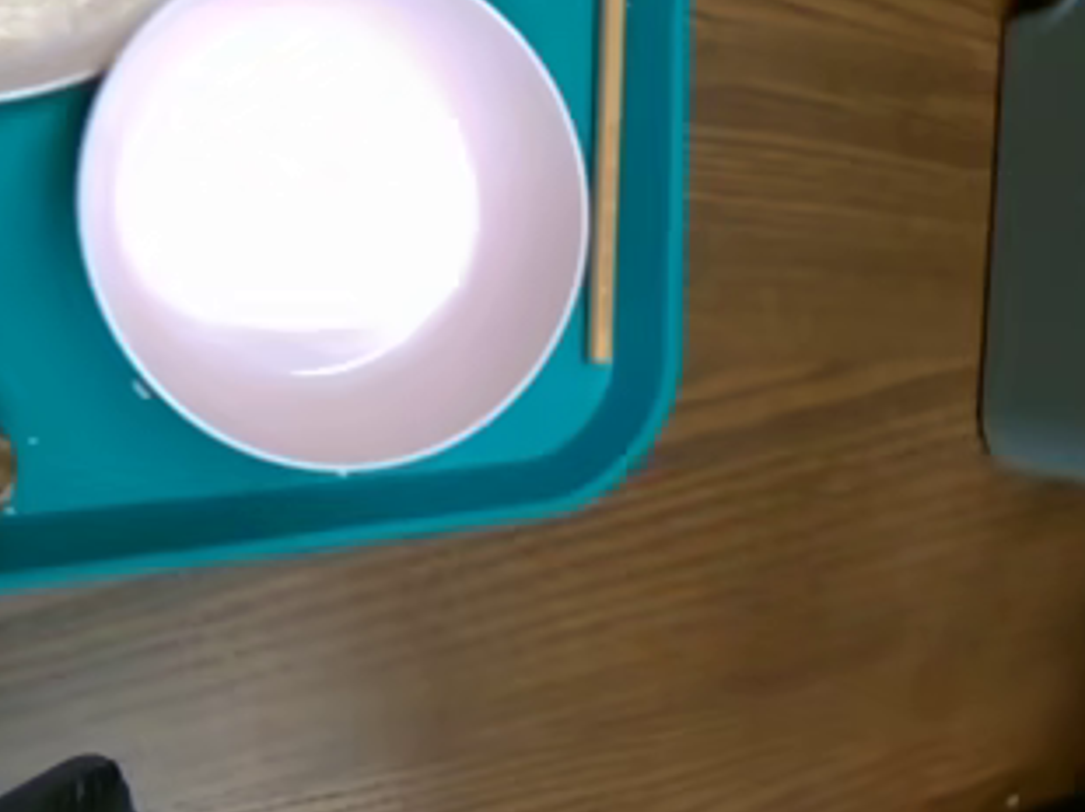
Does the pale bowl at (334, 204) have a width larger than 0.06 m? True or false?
True
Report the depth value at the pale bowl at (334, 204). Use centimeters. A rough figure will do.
Around 29 cm.
